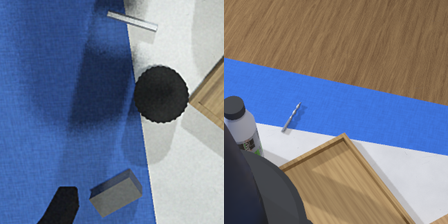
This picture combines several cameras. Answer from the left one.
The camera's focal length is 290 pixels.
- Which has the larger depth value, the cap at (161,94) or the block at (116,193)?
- The block
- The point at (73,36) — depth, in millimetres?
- 287 millimetres
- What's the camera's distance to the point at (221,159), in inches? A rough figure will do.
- 12 inches
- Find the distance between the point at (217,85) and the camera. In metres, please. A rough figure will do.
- 0.28 metres
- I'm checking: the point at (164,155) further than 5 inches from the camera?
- Yes
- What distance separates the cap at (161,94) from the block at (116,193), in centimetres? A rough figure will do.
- 12 centimetres
